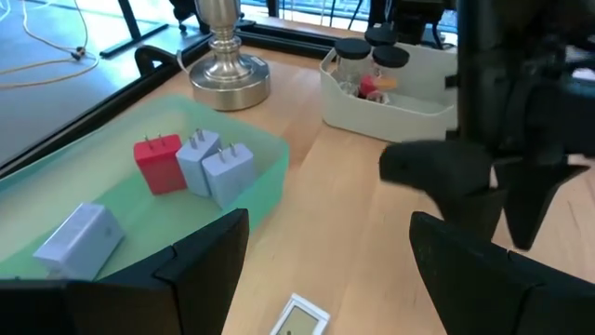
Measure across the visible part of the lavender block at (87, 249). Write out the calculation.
Actual size ~ 5.0 cm
Edge pixels: (61, 225), (104, 265)
Size in pixels = sqrt((104 - 61)**2 + (265 - 225)**2) = 59 px
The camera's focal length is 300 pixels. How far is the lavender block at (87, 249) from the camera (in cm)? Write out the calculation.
Distance from the camera = focal length * actual size / size in pixels = 300 * 5.0 / 59 = 25.4 cm
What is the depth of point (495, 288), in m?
0.07
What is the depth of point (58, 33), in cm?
270.4
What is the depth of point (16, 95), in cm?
200.9
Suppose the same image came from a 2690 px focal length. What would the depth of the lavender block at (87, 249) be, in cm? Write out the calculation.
Distance from the camera = focal length * actual size / size in pixels = 2690 * 5.0 / 59 = 228.0 cm
